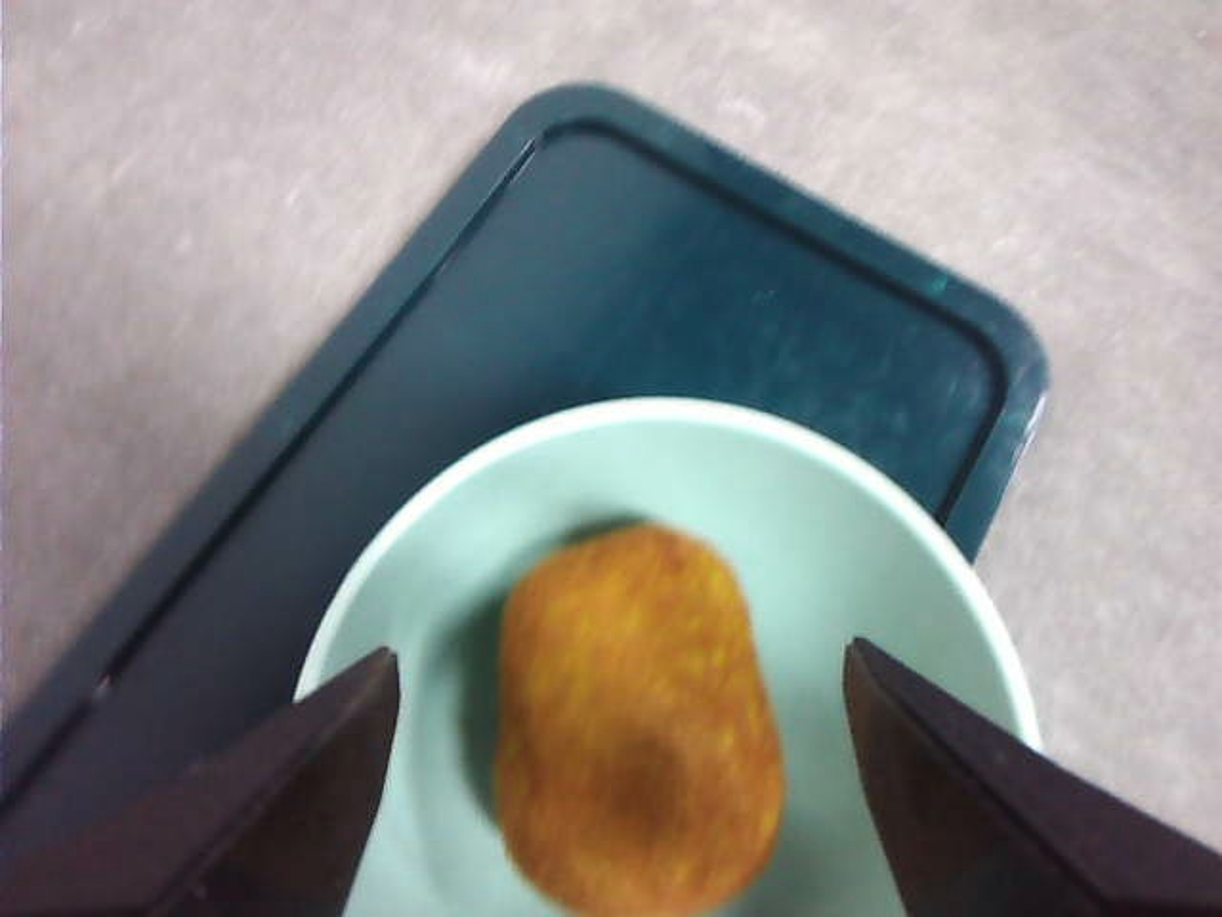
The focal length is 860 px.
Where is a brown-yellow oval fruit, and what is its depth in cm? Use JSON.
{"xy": [638, 746], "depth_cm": 14.9}
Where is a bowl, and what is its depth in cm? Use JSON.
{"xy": [837, 558], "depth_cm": 17.5}
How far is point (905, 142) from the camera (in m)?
0.262
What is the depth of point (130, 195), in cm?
23.5
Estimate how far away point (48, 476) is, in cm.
20.7
